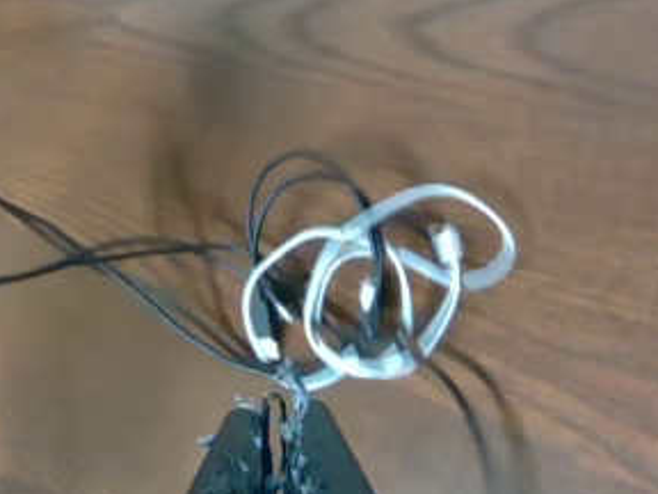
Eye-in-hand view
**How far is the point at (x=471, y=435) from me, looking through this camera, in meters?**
0.427 m

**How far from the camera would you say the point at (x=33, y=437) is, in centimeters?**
60.9 cm

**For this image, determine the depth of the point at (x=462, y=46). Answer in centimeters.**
51.9 cm

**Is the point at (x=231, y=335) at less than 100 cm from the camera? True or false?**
True

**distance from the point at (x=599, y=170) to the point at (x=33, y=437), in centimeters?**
48.2 cm

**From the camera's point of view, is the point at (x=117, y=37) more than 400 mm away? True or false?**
True

